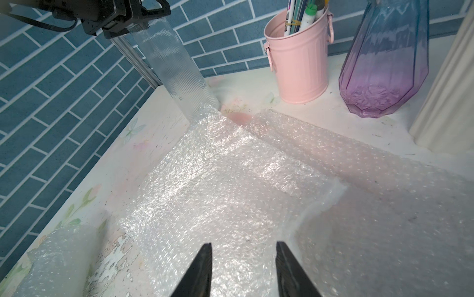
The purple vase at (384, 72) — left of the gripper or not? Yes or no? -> no
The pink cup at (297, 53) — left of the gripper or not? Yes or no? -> no
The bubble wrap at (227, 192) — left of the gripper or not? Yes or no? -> yes
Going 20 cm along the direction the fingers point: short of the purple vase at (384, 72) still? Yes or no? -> no
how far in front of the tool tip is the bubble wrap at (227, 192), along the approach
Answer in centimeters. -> ~15.0 cm
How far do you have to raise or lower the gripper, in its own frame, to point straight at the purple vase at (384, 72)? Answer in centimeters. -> up 8.0 cm
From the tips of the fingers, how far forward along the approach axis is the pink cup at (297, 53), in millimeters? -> ~219 mm
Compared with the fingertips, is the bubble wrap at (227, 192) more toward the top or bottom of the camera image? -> top
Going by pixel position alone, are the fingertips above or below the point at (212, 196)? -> below
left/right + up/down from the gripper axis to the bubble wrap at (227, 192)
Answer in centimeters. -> left 1.9 cm; down 8.3 cm
